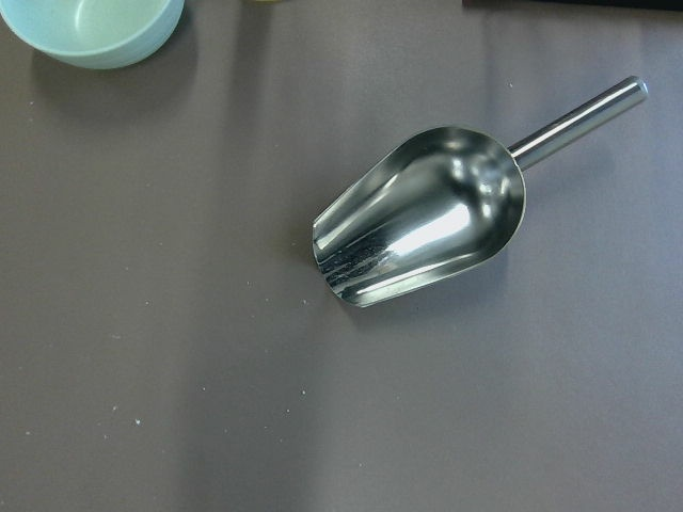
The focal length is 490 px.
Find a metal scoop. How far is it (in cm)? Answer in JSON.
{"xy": [440, 205], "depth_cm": 33.3}
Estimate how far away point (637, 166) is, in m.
0.356
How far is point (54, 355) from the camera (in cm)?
35.4
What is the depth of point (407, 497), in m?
0.327
